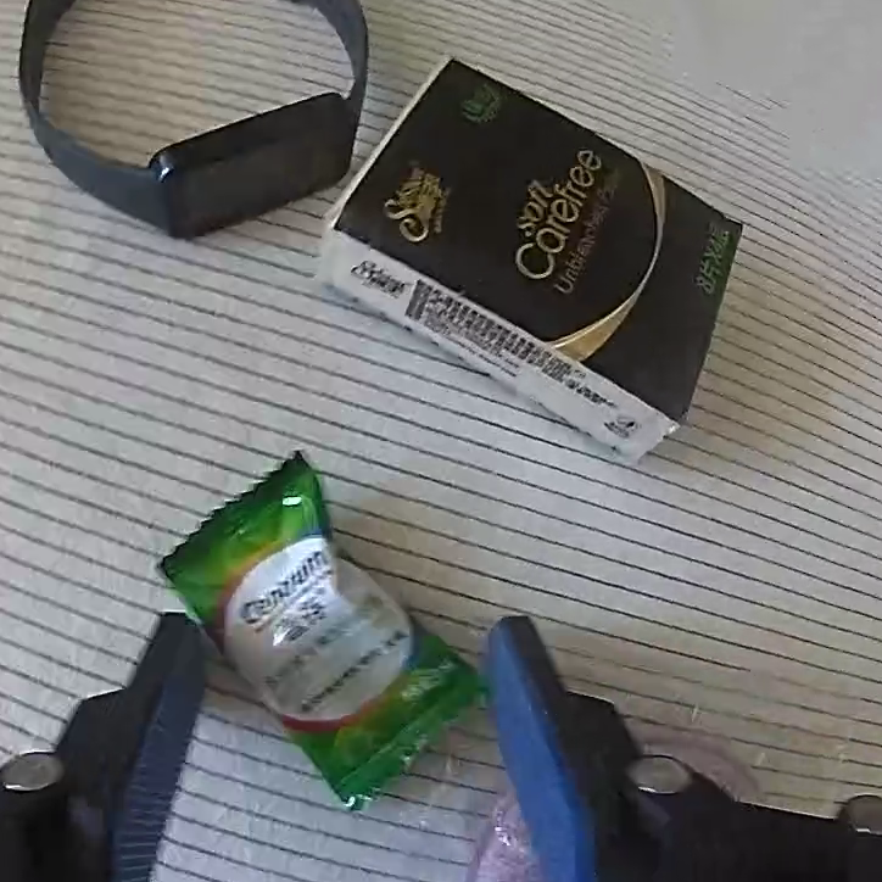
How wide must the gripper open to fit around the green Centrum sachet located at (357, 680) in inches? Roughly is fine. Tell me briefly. It's about 1 inch across.
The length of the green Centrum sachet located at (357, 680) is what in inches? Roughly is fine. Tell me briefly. Best guess, 2 inches.
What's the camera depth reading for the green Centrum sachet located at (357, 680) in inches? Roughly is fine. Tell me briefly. That's 4 inches.
